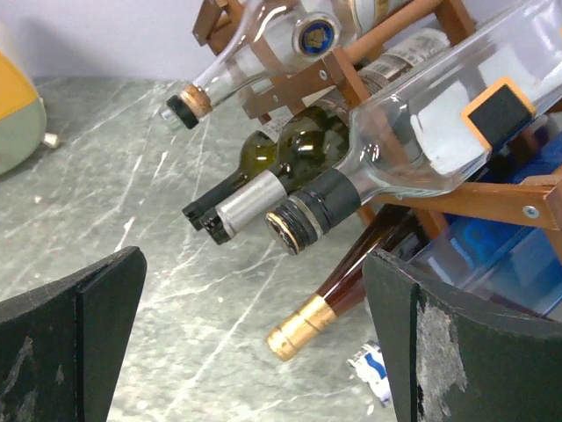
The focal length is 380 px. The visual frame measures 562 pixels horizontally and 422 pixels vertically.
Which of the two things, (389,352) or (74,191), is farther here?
(74,191)

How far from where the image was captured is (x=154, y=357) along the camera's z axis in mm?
407

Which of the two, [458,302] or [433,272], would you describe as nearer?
[458,302]

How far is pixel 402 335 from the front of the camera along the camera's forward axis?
10.9 cm

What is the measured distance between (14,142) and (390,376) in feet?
2.099

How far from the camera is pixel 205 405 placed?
373 mm

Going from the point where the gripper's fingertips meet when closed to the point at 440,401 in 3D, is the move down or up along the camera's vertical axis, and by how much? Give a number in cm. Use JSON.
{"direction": "down", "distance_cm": 2.5}

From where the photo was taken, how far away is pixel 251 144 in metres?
0.409

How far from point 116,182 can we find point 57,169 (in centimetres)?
12.2

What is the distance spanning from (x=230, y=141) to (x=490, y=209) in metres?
0.407

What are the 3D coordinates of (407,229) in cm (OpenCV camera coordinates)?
(11.1, 1.6, 33.8)

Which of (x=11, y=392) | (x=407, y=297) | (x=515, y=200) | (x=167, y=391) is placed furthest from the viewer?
(x=167, y=391)

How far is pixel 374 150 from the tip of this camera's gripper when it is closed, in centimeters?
10.5

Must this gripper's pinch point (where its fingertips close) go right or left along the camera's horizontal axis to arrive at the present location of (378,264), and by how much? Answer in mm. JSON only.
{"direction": "right", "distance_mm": 44}

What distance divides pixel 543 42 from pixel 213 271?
1.200 ft

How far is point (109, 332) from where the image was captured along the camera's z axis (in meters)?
0.115

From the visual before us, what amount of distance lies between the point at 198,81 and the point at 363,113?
5.45 inches

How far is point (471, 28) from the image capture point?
28.8 centimetres

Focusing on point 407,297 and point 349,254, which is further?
point 349,254

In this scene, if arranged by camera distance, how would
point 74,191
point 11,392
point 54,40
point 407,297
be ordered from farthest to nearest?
point 54,40 → point 74,191 → point 407,297 → point 11,392

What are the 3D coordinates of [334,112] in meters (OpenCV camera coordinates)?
(0.041, -0.077, 0.300)

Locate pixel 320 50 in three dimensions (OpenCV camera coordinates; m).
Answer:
(0.030, -0.124, 0.294)

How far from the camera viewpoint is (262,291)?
42.6 cm

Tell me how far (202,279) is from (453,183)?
31.3 cm

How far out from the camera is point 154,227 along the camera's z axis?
49.8cm

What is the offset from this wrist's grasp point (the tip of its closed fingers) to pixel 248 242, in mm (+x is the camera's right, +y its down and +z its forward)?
(-29, 20, 313)

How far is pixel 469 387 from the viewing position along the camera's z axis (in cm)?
7.4
